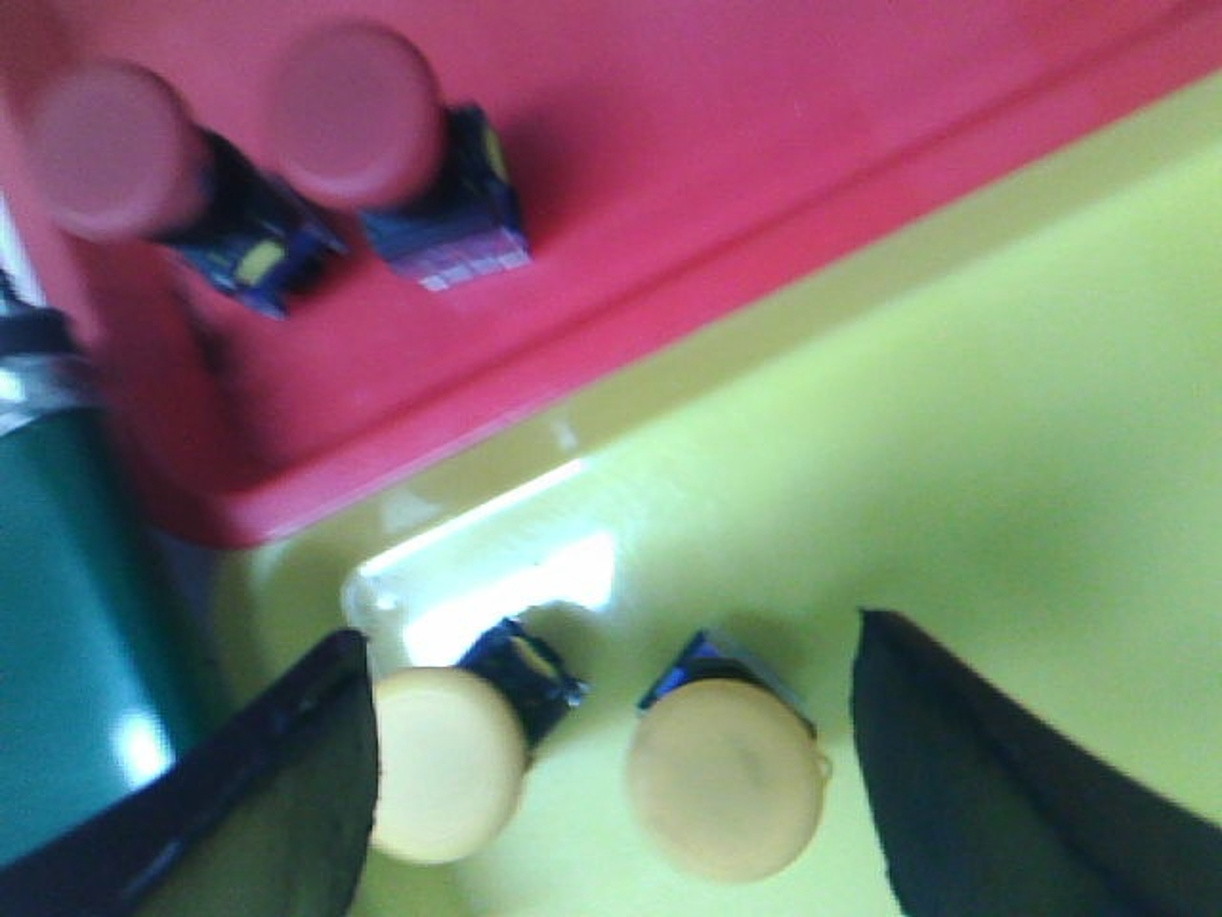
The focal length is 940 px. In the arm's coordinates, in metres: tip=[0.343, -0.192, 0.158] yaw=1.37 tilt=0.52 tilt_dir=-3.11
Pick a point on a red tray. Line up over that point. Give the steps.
Red tray: pixel (707, 148)
Where the gripper would land: (695, 625)
Error right in the picture ≈ 0.008 m
Error up in the picture ≈ 0.132 m
Picture right, in the arm's axes = (cos(yaw), sin(yaw)) = (cos(1.37), sin(1.37)) = (0.199, 0.980)
Picture up, in the arm's axes = (-sin(yaw), cos(yaw)) = (-0.980, 0.199)
Move = error right × picture right + error up × picture up = 0.008 × (0.199, 0.980) + 0.132 × (-0.980, 0.199) = (-0.128, 0.034) m
Goal = tip + move = (0.343, -0.192) + (-0.128, 0.034) = (0.215, -0.158) m
Distance to move = √((-0.128)² + 0.034²) = 0.132 m
Lined up before the move (within 0.02 m)? 0.132 ≥ 0.02, so no
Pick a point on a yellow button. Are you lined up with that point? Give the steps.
Yellow button: pixel (728, 772)
Where the gripper would land: (695, 625)
Error right in the picture ≈ 0.009 m
Error up in the picture ≈ -0.024 m
Picture right, in the arm's axes = (cos(yaw), sin(yaw)) = (cos(1.37), sin(1.37)) = (0.199, 0.980)
Picture up, in the arm's axes = (-sin(yaw), cos(yaw)) = (-0.980, 0.199)
Move = error right × picture right + error up × picture up = 0.009 × (0.199, 0.980) + (-0.024) × (-0.980, 0.199) = (0.025, 0.004) m
Goal = tip + move = (0.343, -0.192) + (0.025, 0.004) = (0.368, -0.188) m
Distance to move = √(0.025² + 0.004²) = 0.025 m
Lined up (within 0.02 m)? 0.025 ≥ 0.02, so no
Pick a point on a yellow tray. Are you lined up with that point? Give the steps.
Yellow tray: pixel (961, 430)
Where the gripper would land: (695, 625)
Error right in the picture ≈ 0.072 m
Error up in the picture ≈ 0.051 m
Picture right, in the arm's axes = (cos(yaw), sin(yaw)) = (cos(1.37), sin(1.37)) = (0.199, 0.980)
Picture up, in the arm's axes = (-sin(yaw), cos(yaw)) = (-0.980, 0.199)
Move = error right × picture right + error up × picture up = 0.072 × (0.199, 0.980) + 0.051 × (-0.980, 0.199) = (-0.036, 0.081) m
Goal = tip + move = (0.343, -0.192) + (-0.036, 0.081) = (0.307, -0.111) m
Distance to move = √((-0.036)² + 0.081²) = 0.089 m
Lined up (within 0.02 m)? 0.089 ≥ 0.02, so no
